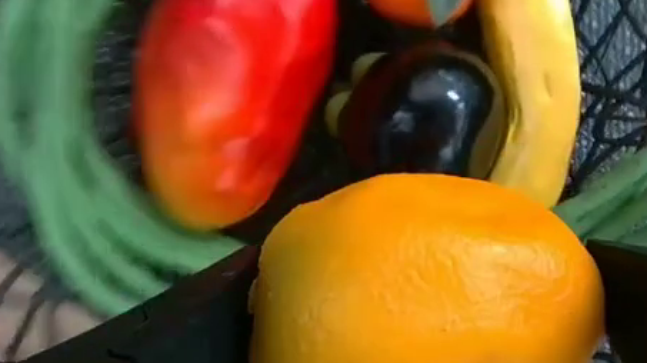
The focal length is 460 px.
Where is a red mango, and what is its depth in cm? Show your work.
Pixel: (234, 69)
Opposite edges: (142, 36), (317, 103)
Apparent span = √((317 − 142)² + (103 − 36)²) = 187 px
Physical span ≈ 6.9 cm
Depth = focal length × physical span / apparent span = 460 × 6.9 / 187 = 17.0 cm
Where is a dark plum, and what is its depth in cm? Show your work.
Pixel: (420, 109)
Opposite edges: (345, 106), (503, 110)
Apparent span = √((503 − 345)² + (110 − 106)²) = 158 px
Physical span ≈ 5.9 cm
Depth = focal length × physical span / apparent span = 460 × 5.9 / 158 = 17.2 cm
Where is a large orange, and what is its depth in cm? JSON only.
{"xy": [427, 303], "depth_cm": 7.5}
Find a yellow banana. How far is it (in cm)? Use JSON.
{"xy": [530, 56], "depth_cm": 18.3}
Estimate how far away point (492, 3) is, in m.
0.184
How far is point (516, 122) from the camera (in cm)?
18.7
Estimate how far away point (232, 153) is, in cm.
16.7
